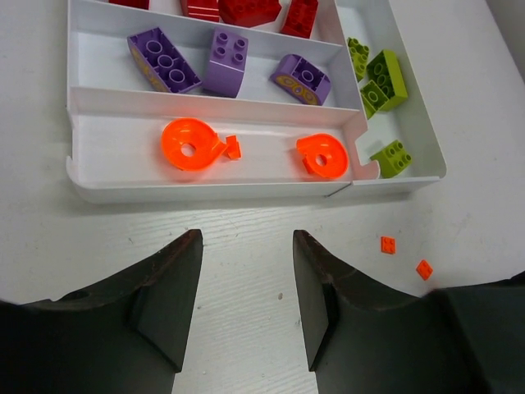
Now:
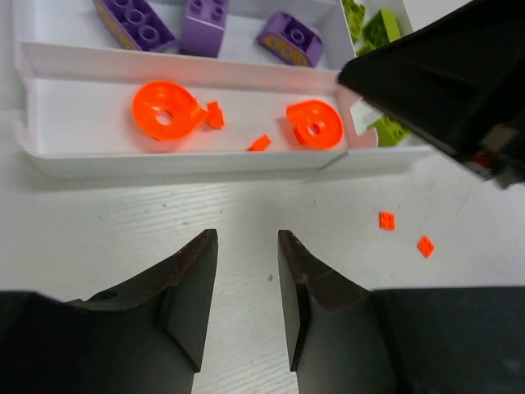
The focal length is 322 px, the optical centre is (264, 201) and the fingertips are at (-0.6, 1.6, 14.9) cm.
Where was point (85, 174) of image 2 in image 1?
[119, 200]
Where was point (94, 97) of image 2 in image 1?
[127, 131]
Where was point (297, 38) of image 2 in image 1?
[307, 79]
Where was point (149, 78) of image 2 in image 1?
[176, 115]
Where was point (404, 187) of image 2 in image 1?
[405, 214]
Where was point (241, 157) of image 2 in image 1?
[256, 185]
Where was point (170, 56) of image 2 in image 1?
[196, 96]
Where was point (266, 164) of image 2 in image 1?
[277, 192]
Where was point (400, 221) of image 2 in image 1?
[400, 246]
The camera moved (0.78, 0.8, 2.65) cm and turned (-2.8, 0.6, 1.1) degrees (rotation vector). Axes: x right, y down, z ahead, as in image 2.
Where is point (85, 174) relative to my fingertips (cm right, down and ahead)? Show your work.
In image 1: (119, 200)
Lens distortion: small
Corrected for the turn = (119, 200) rotated by (2.8, -0.6, -1.1) degrees = (115, 187)
Shift in x = 115 - 85 = 30 px
Pixels from centre = 115 - 264 = -149 px
Depth = (focal length * move right - pixels from centre * move ahead) / shift = (322 * 0.78 - (-149) * 2.65) / 30 = (251.16 - (-394.85)) / 30 = 646.01 / 30 = 21.5 cm
Right of the camera = (x - centre x) * depth / focal length = (85 - 264) * 21.5 / 322 = -12.0 cm
Down from the camera = (y - centre y) * depth / focal length = (174 - 201) * 21.5 / 322 = -1.8 cm
From the fingertips = (right, down, depth) - fingertips = (-12.0, -1.8, 21.5) - (-0.6, 1.6, 14.9) = (-11.4, -3.4, 6.6) cm
Between the fingers? no
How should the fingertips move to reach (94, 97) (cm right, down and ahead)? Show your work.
In image 1: (127, 131)
Lens distortion: small
Corrected for the turn = (127, 131) rotated by (2.8, -0.6, -1.1) degrees = (120, 117)
Shift in x = 120 - 94 = 26 px
Pixels from centre = 120 - 264 = -144 px
Depth = (focal length * move right - pixels from centre * move ahead) / shift = (322 * 0.78 - (-144) * 2.65) / 26 = (251.16 - (-381.6)) / 26 = 632.76 / 26 = 24.3 cm
Right of the camera ~ -12.9 cm
Down from the camera ~ -8.0 cm
From the fingertips = (right, down, depth) - fingertips = (-12.9, -8.0, 24.3) - (-0.6, 1.6, 14.9) = (-12.3, -9.6, 9.4) cm
Between the fingers? no
